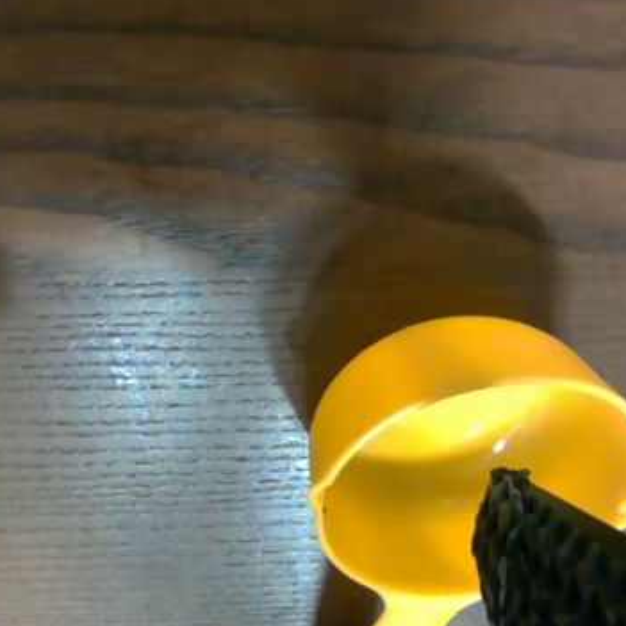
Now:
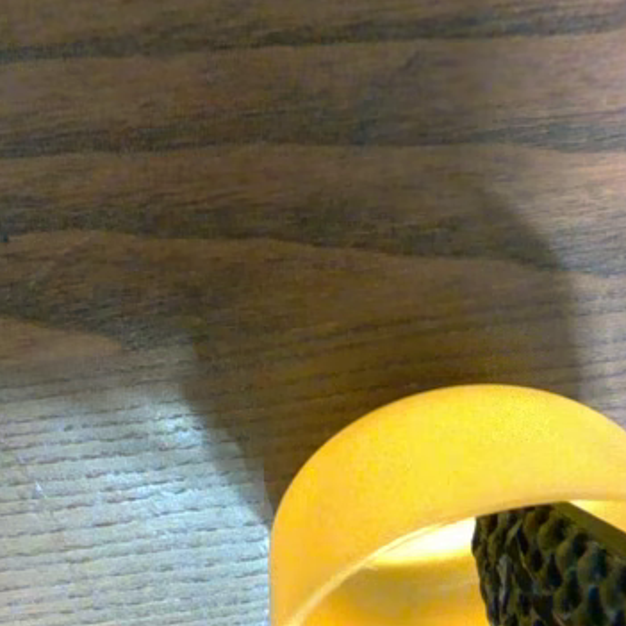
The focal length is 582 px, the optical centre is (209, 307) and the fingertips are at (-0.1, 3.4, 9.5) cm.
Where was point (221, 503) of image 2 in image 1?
[269, 397]
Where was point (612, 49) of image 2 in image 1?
[610, 85]
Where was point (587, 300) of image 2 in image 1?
[567, 269]
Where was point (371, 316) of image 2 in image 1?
[408, 261]
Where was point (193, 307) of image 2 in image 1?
[277, 239]
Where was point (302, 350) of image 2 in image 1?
[353, 281]
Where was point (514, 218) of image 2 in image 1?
[522, 201]
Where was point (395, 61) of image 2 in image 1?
[457, 73]
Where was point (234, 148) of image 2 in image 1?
[328, 122]
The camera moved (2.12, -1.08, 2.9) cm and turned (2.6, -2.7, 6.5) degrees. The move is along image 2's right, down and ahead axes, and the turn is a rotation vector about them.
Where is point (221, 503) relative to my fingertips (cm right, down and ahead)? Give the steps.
In image 1: (269, 397)
Lens distortion: small
With the camera's turn undone = (269, 397) rotated by (-2.6, 2.7, -6.5) degrees = (309, 416)
Shift in x = 309 - 221 = 88 px
Pixels from centre = 309 - 209 = 100 px
Depth = (focal length * move right - pixels from centre * move ahead) / shift = (582 * 2.12 - 100 * 2.9) / 88 = (1233.84 - 290) / 88 = 943.84 / 88 = 10.7 cm
Right of the camera = (x - centre x) * depth / focal length = (221 - 209) * 10.7 / 582 = 0.2 cm
Down from the camera = (y - centre y) * depth / focal length = (503 - 307) * 10.7 / 582 = 3.6 cm
Offset = (right, down, depth) - fingertips = (0.2, 3.6, 10.7) - (-0.1, 3.4, 9.5) = (0.3, 0.2, 1.2) cm
Would closing now pinch that exact spot? maybe
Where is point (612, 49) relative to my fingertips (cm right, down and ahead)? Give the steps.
In image 1: (610, 85)
Lens distortion: small, but the parallax is too slight for a reliable depth
Estimated depth ≈ 8.2 cm
Right of the camera ≈ 5.8 cm
Down from the camera ≈ -3.7 cm
Offset = (right, down, depth) - fingertips = (5.8, -3.7, 8.2) - (-0.1, 3.4, 9.5) = (5.9, -7.1, -1.3) cm
Would closing now pinch that exact spot? no
